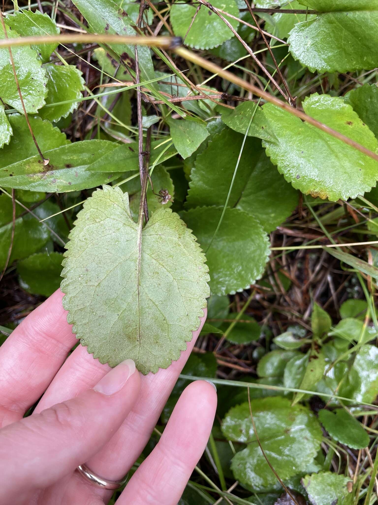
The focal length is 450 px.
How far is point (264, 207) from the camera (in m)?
0.196
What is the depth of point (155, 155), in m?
0.179
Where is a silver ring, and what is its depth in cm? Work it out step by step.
Location: (100, 479)
Edges: (76, 469), (122, 485)
Apparent size = sqrt((122 - 76)**2 + (485 - 469)**2) = 49 px
Actual size ~ 1.9 cm
Depth = focal length * actual size / apparent size = 450 * 1.9 / 49 = 17.4 cm
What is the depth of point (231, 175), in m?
0.185
